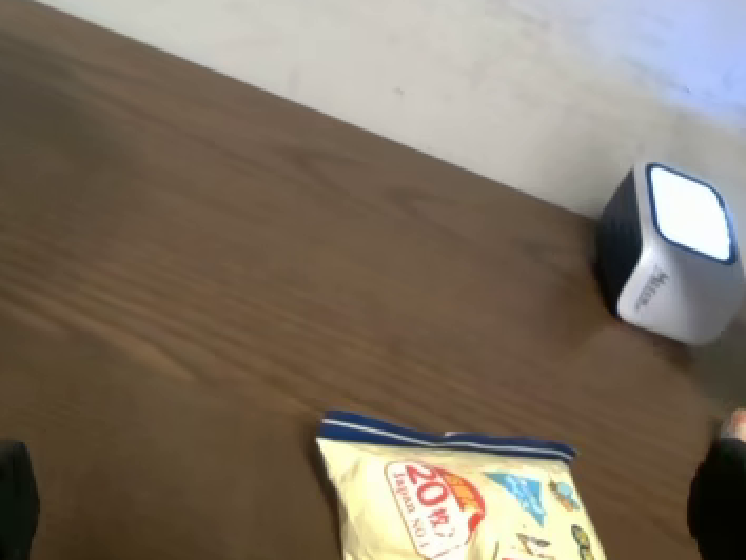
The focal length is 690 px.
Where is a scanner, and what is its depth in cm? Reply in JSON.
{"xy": [671, 253], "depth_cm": 48.1}
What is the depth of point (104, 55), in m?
0.540
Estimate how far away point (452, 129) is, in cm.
61.0
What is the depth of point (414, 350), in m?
0.391
